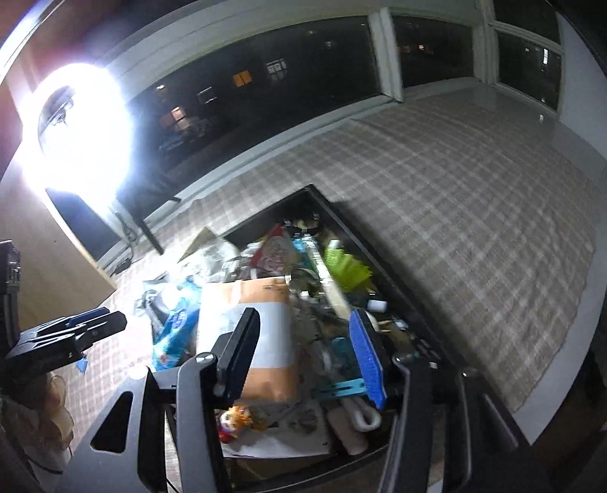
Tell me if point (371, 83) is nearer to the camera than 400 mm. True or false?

false

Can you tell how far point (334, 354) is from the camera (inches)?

Approximately 7.1 in.

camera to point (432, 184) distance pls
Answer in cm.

Point (432, 184) sits about 33.5 cm away.

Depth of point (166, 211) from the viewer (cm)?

Its depth is about 51.5 cm.

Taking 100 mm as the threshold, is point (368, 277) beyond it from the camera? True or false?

true

